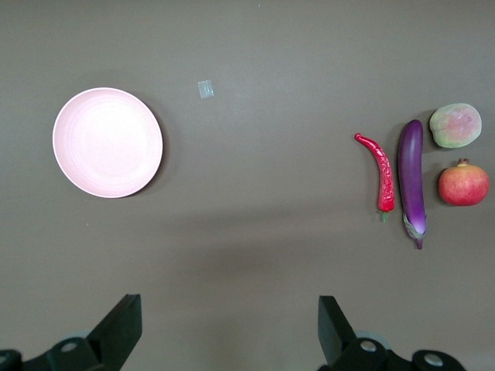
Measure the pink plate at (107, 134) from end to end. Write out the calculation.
Actual size ≈ 20.0 cm
Opposite edges: (67, 102), (147, 182)
Apparent size = √((147 - 67)² + (182 - 102)²) = 113 px
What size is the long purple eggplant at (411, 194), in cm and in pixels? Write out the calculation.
Actual size ≈ 22.4 cm
Opposite edges: (409, 122), (413, 240)
Apparent size = √((413 - 409)² + (240 - 122)²) = 118 px
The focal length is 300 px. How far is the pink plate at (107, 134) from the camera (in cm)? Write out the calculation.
Distance = focal length × actual size / apparent size = 300 × 20.0 / 113 = 53.1 cm
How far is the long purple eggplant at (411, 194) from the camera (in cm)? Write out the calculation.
Distance = focal length × actual size / apparent size = 300 × 22.4 / 118 = 56.9 cm
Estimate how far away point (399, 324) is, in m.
0.622
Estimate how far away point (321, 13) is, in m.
0.534
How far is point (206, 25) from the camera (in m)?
0.535
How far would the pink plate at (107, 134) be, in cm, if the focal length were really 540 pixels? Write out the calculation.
Distance = focal length × actual size / apparent size = 540 × 20.0 / 113 = 95.6 cm
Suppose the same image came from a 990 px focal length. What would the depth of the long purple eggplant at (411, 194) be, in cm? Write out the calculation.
Distance = focal length × actual size / apparent size = 990 × 22.4 / 118 = 187.9 cm
